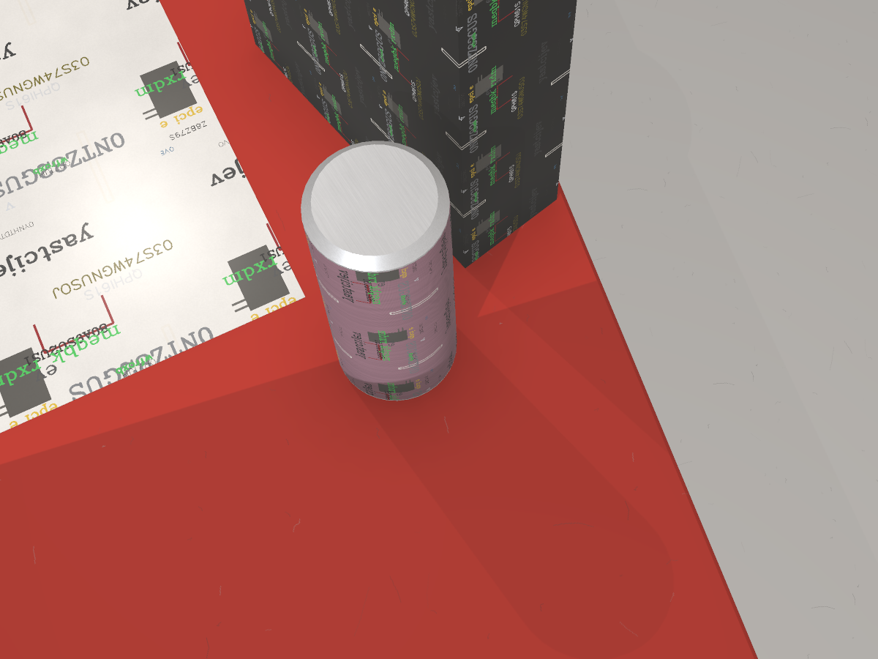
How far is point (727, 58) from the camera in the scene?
5.491 feet

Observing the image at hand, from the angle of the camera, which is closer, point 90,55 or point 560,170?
point 90,55

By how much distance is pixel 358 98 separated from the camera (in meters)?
0.573

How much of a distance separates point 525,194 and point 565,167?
3.437ft

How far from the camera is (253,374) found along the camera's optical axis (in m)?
0.585

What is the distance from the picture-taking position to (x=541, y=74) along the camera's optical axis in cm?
50.6

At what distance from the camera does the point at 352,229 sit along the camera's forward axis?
46.0 centimetres

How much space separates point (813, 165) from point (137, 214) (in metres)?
1.164

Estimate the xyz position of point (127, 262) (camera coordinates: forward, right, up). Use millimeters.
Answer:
(609, -144, 31)

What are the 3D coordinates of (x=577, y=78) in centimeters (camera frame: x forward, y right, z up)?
(166.8, 17.5, 31.7)

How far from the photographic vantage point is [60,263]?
61.0 centimetres

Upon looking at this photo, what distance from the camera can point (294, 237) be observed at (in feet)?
2.007

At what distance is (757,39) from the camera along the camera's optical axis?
1.683 m

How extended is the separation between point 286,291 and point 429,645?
173mm

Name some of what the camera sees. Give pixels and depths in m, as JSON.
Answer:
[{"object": "can", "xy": [384, 266], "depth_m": 0.457}]

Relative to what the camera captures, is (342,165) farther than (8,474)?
No

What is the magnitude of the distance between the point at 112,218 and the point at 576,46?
45.71 inches

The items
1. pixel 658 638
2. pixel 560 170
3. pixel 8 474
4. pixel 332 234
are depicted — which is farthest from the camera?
pixel 560 170
